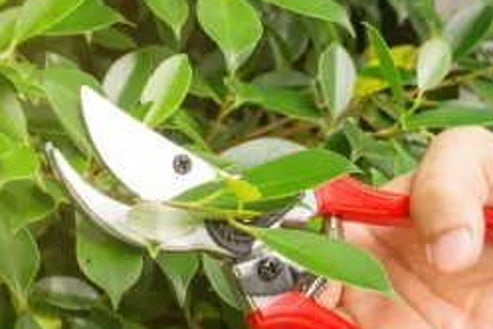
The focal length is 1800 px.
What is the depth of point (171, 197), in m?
0.633
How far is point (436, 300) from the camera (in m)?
0.785
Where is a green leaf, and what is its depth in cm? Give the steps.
Pixel: (327, 258)
Opposite edges: (244, 228), (391, 284)
Size in pixels = √((391 − 244)² + (284 − 228)²) = 157 px
True size ≈ 5.1 cm
Distance = focal length × true size / size in pixels = 1800 × 5.1 / 157 = 58.5 cm
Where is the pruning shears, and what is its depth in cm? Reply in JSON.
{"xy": [248, 254], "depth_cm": 65.4}
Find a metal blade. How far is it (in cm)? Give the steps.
Pixel: (119, 215)
Opposite edges: (46, 153), (226, 256)
Size in pixels = √((226 − 46)² + (256 − 153)²) = 207 px
True size ≈ 7.2 cm
Distance = focal length × true size / size in pixels = 1800 × 7.2 / 207 = 62.6 cm
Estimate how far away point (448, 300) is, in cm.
78.5
